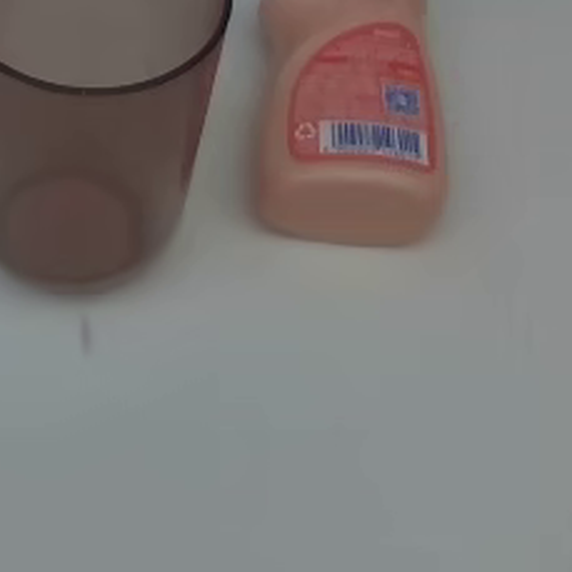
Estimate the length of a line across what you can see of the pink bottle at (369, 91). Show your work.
Actual size: about 4.7 cm
Endpoints: (271, 91), (435, 91)
Size in the image = 435 - 271 = 164 px
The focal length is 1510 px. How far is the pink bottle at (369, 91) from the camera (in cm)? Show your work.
Distance = focal length * actual size / size in the image = 1510 * 4.7 / 164 = 43.3 cm
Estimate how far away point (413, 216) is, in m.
0.421
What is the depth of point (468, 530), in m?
0.384
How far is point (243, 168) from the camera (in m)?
0.452
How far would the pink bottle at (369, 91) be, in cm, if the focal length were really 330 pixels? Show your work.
Distance = focal length * actual size / size in the image = 330 * 4.7 / 164 = 9.5 cm
